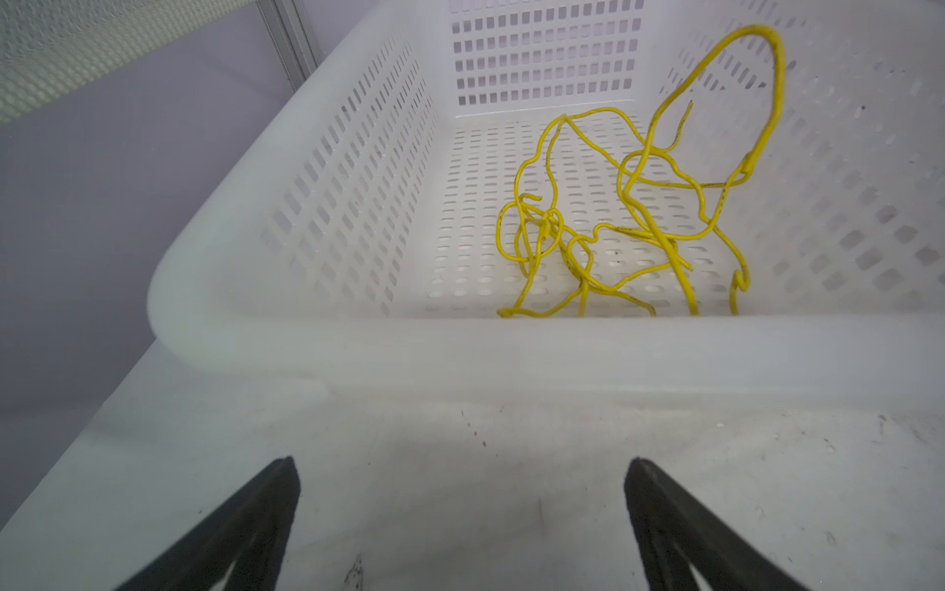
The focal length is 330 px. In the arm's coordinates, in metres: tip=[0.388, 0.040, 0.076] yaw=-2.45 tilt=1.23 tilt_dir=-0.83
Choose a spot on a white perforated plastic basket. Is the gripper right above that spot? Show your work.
White perforated plastic basket: pixel (336, 272)
Spot straight below the gripper: (480, 529)
Gap right in the image ≈ -0.055 m
Gap up in the image ≈ 0.084 m
Image right, in the arm's axes = (cos(yaw), sin(yaw)) = (cos(-2.45), sin(-2.45)) = (-0.770, -0.638)
Image up, in the arm's axes = (-sin(yaw), cos(yaw)) = (0.638, -0.770)
Move = gap right × image right + gap up × image up = -0.055 × (-0.770, -0.638) + 0.084 × (0.638, -0.770) = (0.096, -0.030) m
New position = tip + move = (0.388, 0.040) + (0.096, -0.030) = (0.484, 0.010) m
Distance to move = √(0.096² + (-0.030)²) = 0.101 m
Lined up (within 0.02 m)? 0.101 ≥ 0.02, so no
